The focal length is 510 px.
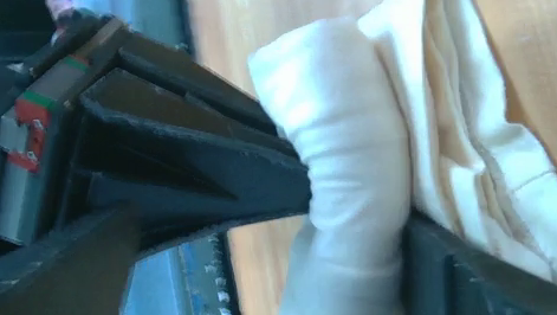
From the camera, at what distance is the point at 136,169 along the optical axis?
14.6 centimetres

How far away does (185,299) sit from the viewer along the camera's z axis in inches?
18.11

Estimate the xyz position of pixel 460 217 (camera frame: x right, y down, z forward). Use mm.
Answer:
(44, 14, 122)

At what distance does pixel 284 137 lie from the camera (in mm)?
151

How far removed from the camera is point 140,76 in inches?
6.01

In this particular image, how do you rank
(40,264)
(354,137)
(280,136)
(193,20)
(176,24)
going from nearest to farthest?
(40,264) < (354,137) < (280,136) < (193,20) < (176,24)

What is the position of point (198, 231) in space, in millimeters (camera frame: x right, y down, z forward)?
(-26, 24, 164)

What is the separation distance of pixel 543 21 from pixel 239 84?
0.626ft

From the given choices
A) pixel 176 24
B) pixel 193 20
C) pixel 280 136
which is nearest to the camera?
pixel 280 136

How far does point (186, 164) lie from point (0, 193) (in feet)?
0.16

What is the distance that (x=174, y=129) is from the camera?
136 mm

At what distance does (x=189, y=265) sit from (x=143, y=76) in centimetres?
29.7

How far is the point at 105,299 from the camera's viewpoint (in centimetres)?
12.3

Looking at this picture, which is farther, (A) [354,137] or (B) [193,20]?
(B) [193,20]

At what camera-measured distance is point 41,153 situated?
12.7 centimetres

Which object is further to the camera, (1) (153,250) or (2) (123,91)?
(1) (153,250)

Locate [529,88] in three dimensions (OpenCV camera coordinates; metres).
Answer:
(0.056, -0.015, 0.112)

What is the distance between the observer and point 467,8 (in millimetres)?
124

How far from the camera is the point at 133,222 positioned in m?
0.14

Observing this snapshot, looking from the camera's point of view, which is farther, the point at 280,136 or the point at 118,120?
the point at 280,136

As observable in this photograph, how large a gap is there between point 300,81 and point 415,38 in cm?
3.0

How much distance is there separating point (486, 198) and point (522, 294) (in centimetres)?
4.5

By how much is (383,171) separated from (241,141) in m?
0.04
